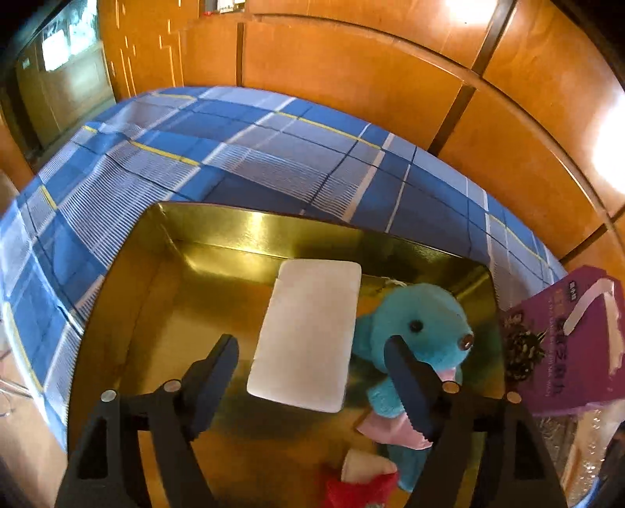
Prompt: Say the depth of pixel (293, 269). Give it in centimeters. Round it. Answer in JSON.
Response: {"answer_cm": 15}

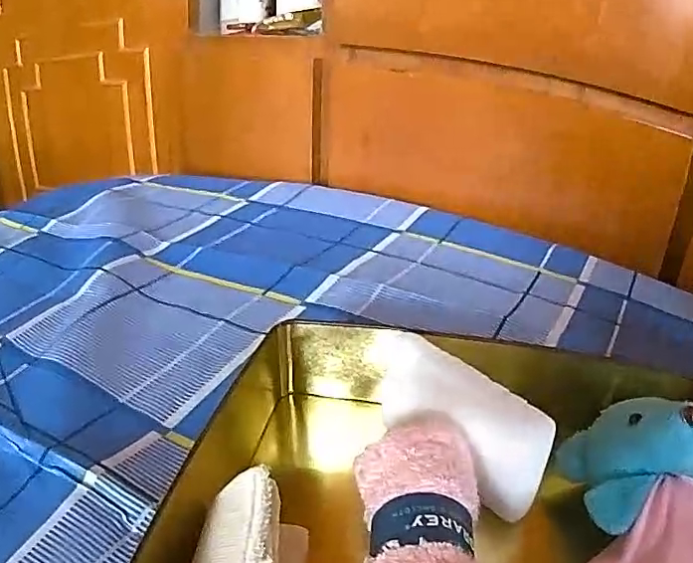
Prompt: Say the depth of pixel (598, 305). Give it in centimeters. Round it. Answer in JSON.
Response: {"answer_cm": 47}

